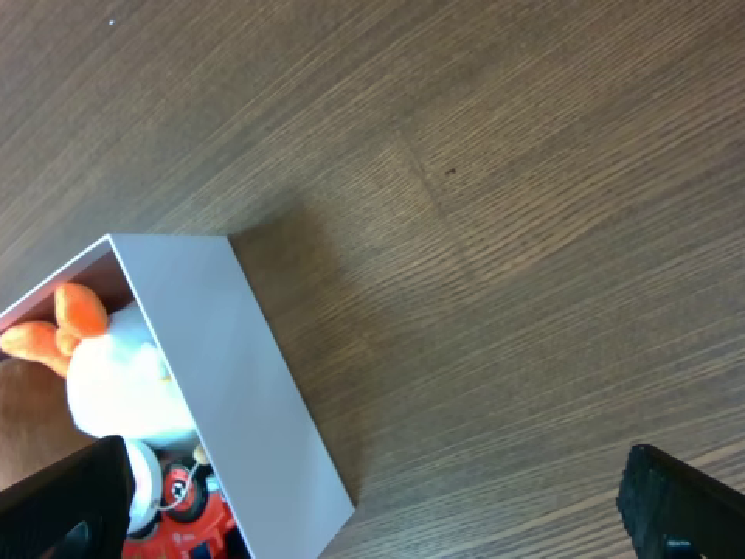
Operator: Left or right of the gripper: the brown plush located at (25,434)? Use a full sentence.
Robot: To reach the brown plush located at (25,434), the hand has to go left.
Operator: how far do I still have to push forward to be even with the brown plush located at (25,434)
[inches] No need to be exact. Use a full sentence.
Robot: The fingertips would draw level with the brown plush located at (25,434) after a forward move of 6 in.
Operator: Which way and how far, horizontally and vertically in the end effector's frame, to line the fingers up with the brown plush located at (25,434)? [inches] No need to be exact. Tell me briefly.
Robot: Shift 8 in to the left and 5 in down.
